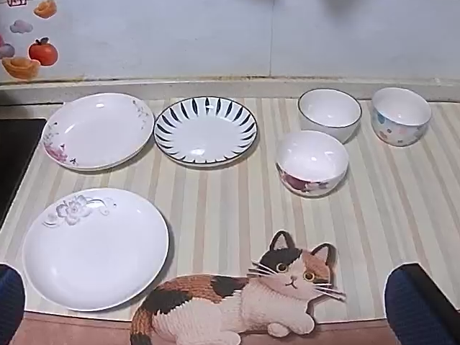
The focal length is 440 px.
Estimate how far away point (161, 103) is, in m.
0.87
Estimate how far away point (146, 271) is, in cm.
57.7
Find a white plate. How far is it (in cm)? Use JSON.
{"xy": [96, 248], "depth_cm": 61.2}
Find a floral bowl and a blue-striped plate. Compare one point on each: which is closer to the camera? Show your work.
Floral bowl: at (312, 162), depth ≈ 70.0 cm
Blue-striped plate: at (205, 130), depth ≈ 80.3 cm
Comparison: 70.0 < 80.3
Closer: floral bowl
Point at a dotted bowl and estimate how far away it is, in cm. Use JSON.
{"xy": [399, 115], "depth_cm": 76.2}
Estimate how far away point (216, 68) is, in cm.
84.9
